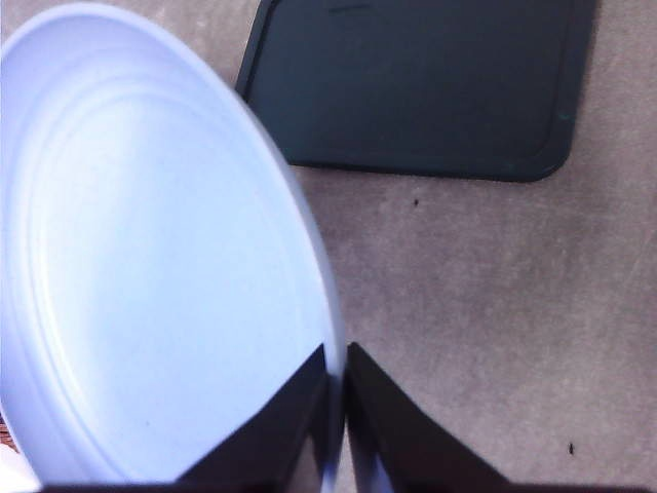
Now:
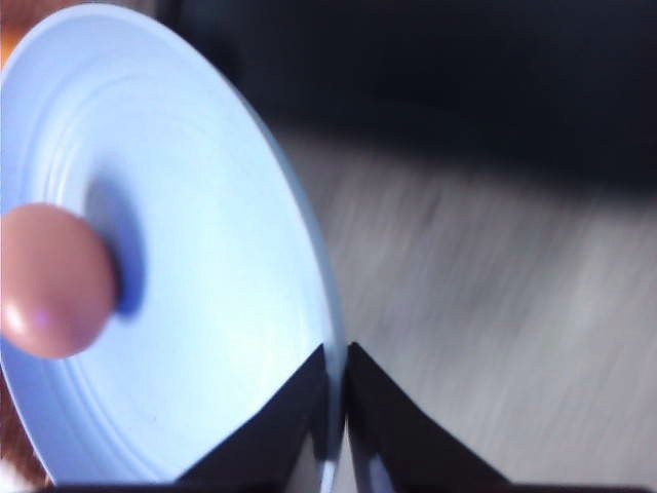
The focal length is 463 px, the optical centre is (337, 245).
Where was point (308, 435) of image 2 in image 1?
on the gripper
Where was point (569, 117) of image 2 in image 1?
[497, 121]
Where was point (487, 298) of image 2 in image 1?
[461, 229]
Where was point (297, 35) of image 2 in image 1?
[336, 98]
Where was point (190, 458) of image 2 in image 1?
[273, 298]
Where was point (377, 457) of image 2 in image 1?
on the gripper
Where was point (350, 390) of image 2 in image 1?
on the gripper
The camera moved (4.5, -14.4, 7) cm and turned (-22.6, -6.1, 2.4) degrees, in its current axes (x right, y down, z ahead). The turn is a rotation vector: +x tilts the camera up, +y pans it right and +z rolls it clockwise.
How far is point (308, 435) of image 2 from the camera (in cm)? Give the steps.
Match in image 1: it moves with the camera, so can't triangulate
Depth ≈ 7.9 cm
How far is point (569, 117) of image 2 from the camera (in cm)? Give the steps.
Match in image 1: (497, 121)
Lens distortion: small
Without the rotation = (497, 121) rotated by (22.6, 6.1, -2.4) degrees = (589, -136)
Parallax in y = -136 - 117 = -253 px
Pixels from centre = -136 - 245 = -381 px
Depth = (focal length * move down - pixels from centre * move ahead) / parallax = (463 * (-14.4) - (-381) * 7) / (-253) = (-6667.2 - (-2667)) / (-253) = -4000.2 / (-253) = 15.8 cm
